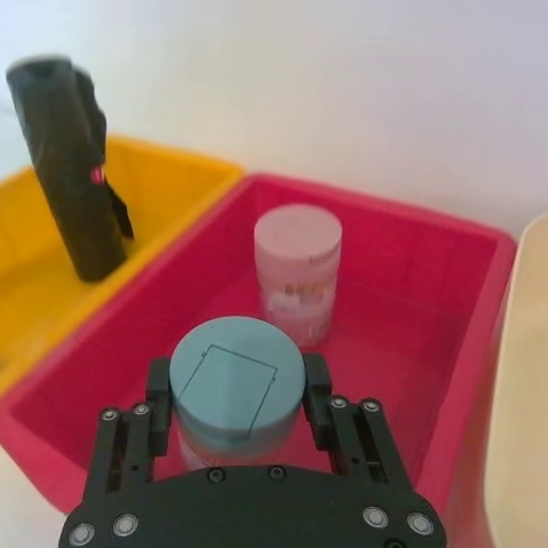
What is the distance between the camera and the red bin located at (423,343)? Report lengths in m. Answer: 0.288m
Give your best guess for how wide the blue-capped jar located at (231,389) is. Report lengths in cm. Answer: 4.7cm
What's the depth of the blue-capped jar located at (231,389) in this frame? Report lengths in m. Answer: 0.153m
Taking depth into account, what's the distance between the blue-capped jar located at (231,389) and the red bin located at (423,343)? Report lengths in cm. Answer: 18.6cm
